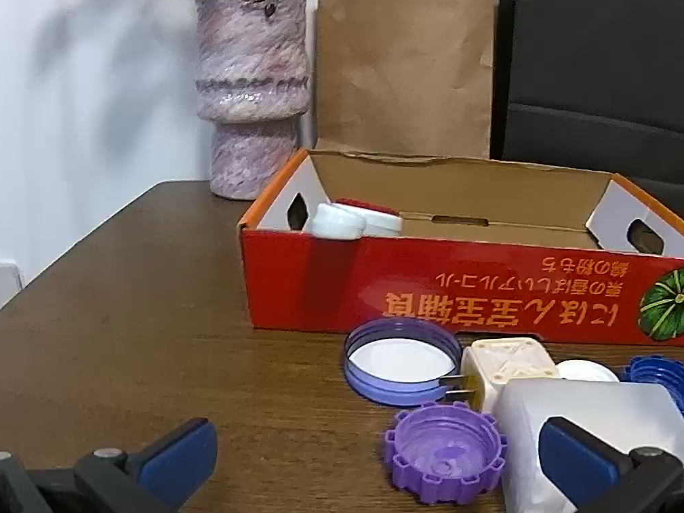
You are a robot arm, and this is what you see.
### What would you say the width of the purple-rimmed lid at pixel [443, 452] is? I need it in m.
~0.053 meters.

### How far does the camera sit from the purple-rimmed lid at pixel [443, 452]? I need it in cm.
~21.4 centimeters.

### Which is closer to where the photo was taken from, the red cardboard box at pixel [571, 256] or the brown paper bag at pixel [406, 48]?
The red cardboard box.

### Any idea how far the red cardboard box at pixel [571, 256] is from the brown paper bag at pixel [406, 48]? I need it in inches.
~13.9 inches.

